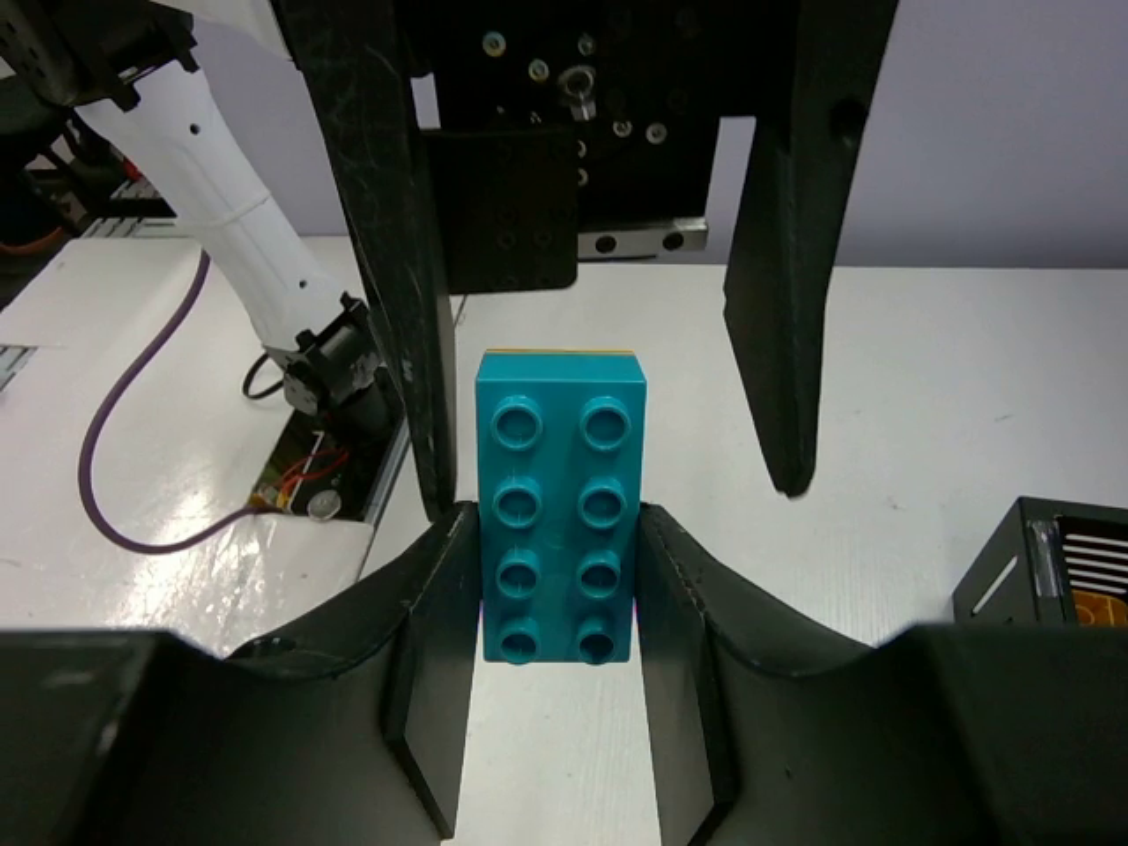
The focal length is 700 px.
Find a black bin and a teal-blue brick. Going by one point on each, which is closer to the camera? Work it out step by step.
Black bin: at (1058, 564), depth: about 35.8 cm
Teal-blue brick: at (549, 512), depth: about 13.5 cm
Comparison: 13.5 < 35.8
Closer: teal-blue brick
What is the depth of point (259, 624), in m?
0.545
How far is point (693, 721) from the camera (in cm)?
7.5
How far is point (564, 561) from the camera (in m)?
0.138
